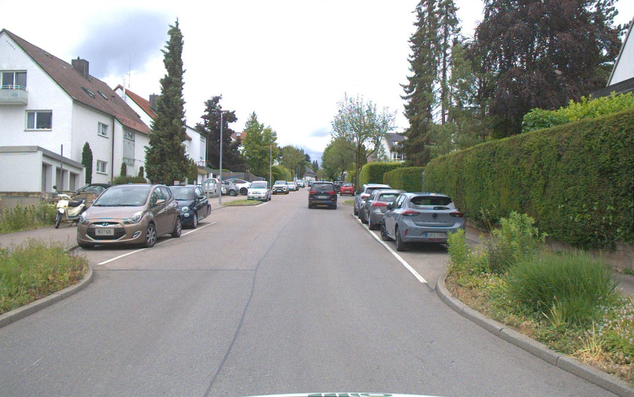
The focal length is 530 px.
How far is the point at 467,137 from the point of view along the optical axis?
34.3 meters

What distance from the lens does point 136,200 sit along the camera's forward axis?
46.1ft

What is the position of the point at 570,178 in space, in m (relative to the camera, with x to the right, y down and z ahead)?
(5.15, -0.33, 11.05)

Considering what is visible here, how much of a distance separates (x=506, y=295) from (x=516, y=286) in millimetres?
381

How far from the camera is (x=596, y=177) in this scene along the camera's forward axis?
10091mm

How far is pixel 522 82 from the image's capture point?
108ft

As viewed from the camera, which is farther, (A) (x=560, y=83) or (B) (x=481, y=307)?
(A) (x=560, y=83)

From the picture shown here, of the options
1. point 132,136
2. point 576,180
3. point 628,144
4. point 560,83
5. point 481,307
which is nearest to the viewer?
point 481,307

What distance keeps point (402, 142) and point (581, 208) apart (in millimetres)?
32213

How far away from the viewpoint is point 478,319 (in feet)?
21.5

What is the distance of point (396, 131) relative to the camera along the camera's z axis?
43.7 metres

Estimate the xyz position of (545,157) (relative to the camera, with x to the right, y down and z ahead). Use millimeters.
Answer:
(5125, -825, 12259)

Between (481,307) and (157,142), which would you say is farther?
(157,142)

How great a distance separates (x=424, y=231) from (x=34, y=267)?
857 cm

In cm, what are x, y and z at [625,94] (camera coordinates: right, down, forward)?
(826, -261, 1452)

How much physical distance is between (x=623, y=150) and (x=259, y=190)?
3517cm

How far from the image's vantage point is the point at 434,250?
13602 mm

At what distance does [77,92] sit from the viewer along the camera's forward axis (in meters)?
38.3

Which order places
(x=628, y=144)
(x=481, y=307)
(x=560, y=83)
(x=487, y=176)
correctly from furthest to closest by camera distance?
(x=560, y=83)
(x=487, y=176)
(x=628, y=144)
(x=481, y=307)

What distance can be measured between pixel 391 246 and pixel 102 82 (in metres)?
43.2

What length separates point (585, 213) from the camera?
1064 cm

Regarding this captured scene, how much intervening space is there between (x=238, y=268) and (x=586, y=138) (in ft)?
23.7

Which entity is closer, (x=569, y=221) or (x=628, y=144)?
(x=628, y=144)
